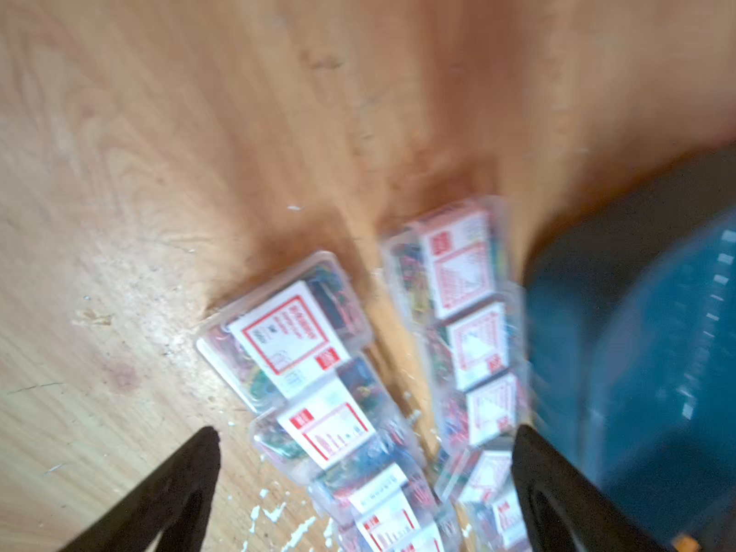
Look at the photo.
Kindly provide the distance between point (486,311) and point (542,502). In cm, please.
10.8 cm
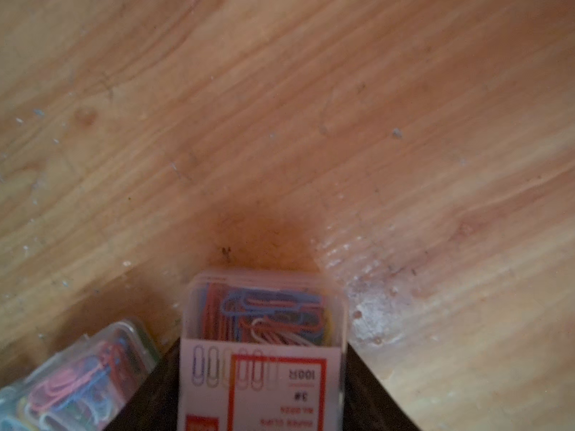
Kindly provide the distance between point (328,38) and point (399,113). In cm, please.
3.9 cm
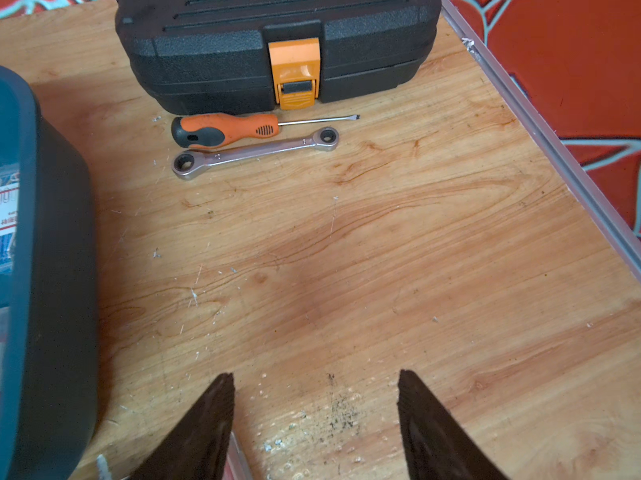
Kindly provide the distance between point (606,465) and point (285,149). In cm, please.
29.1 cm
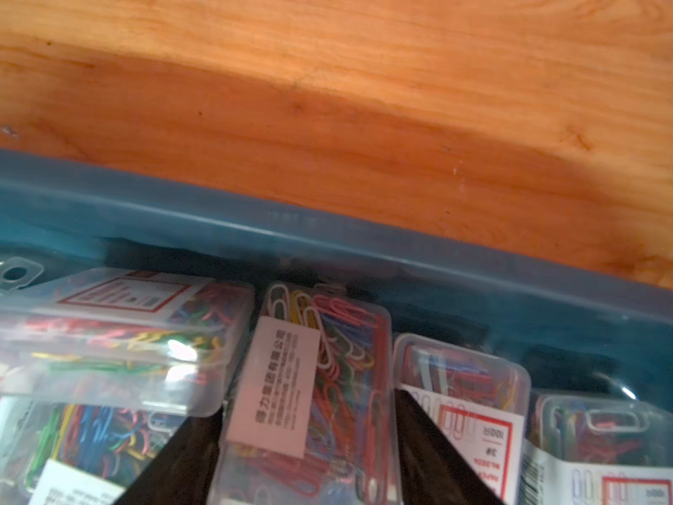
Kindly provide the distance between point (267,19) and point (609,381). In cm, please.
22.8 cm
